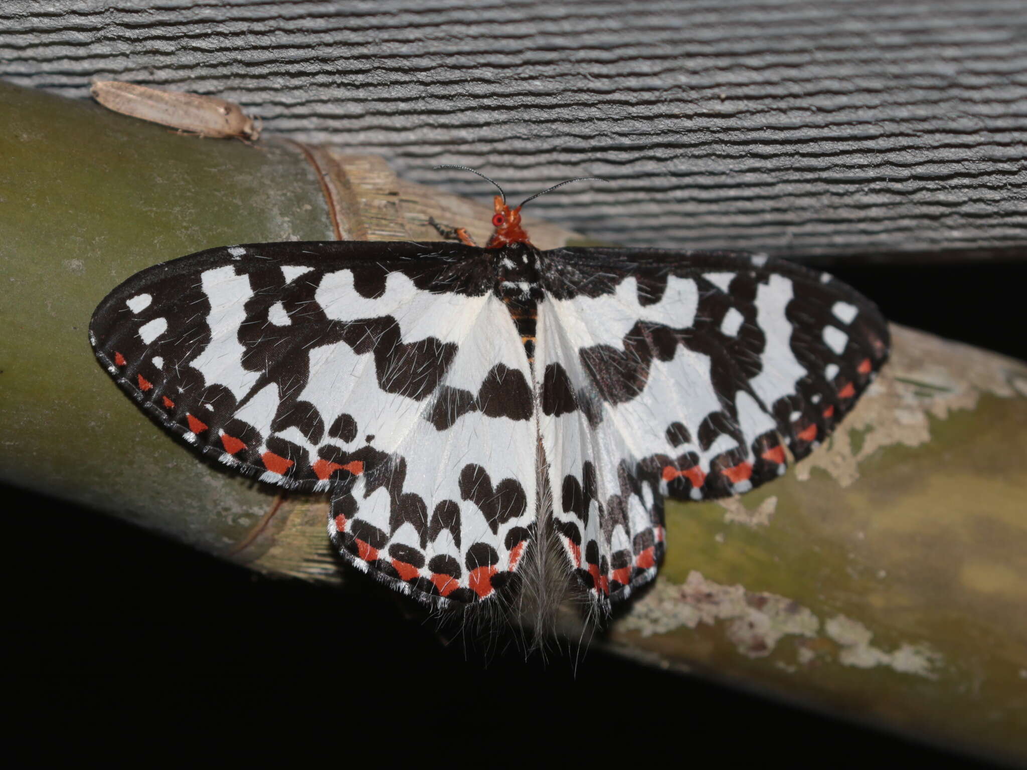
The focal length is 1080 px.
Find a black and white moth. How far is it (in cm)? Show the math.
Pixel: (491, 393)
Edges: (103, 362), (854, 399)
Size in pixels = √((854 - 103)² + (399 - 362)²) = 752 px
Physical size ≈ 5.6 cm
Depth = focal length · physical size / size in pixels = 1080 · 5.6 / 752 = 8.0 cm
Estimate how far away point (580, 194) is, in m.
0.095
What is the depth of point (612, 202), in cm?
9.6
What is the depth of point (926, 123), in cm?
7.6
